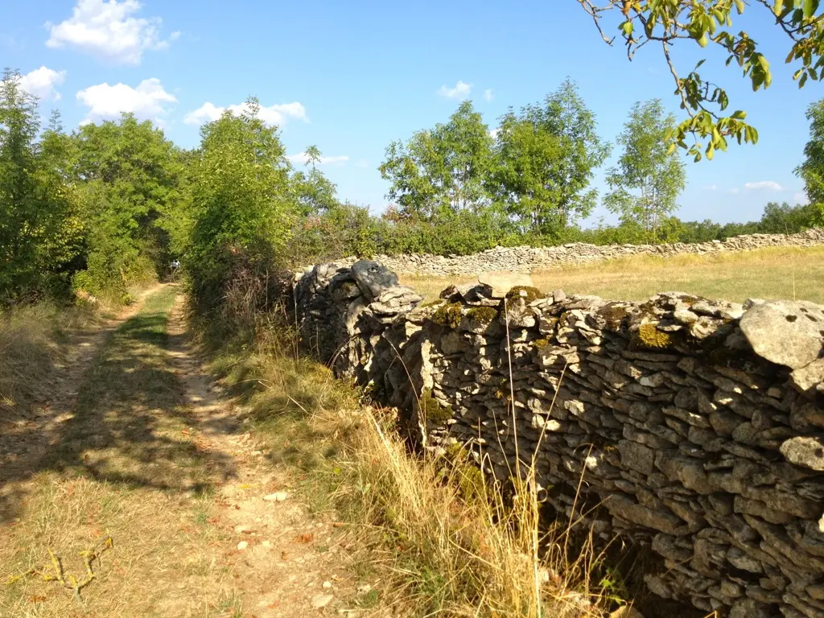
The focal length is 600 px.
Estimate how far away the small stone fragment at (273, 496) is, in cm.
596.1
